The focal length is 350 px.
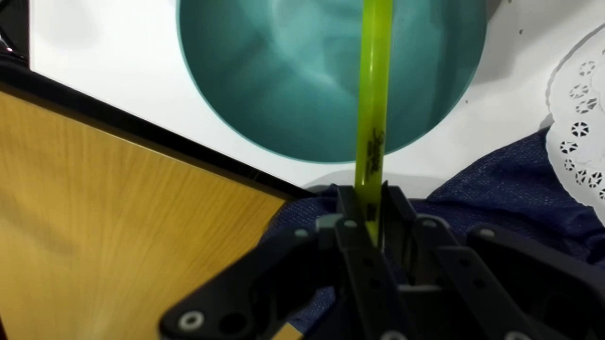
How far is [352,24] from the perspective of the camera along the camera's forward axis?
0.814ft

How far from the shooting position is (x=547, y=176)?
0.322 metres

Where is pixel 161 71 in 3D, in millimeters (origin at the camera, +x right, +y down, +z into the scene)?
(-119, -82, 285)

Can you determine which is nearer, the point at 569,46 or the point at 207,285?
the point at 207,285

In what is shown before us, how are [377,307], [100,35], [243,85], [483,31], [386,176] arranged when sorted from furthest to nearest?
[386,176]
[100,35]
[243,85]
[483,31]
[377,307]

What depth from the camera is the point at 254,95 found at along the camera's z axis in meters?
0.245

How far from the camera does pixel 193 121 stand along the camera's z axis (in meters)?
0.318

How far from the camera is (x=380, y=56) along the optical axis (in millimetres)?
136

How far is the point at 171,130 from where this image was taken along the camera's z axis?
32.5 centimetres

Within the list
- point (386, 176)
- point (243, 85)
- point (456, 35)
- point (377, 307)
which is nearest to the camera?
point (377, 307)

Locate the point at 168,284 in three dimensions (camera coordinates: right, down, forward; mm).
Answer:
(-201, 166, 509)

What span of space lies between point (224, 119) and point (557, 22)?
241mm

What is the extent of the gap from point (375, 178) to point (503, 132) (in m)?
0.224

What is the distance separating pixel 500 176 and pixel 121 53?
350 millimetres

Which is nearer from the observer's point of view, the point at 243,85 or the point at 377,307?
the point at 377,307

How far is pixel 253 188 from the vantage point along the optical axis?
35.9 centimetres

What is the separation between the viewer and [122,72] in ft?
0.938

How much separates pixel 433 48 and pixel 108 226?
0.395 meters

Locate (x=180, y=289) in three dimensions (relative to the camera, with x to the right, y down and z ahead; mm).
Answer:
(-186, 177, 517)

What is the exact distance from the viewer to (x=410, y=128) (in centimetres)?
24.0

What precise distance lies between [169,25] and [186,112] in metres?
0.077

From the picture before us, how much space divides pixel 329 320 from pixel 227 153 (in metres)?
0.277

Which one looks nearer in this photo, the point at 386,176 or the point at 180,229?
the point at 386,176
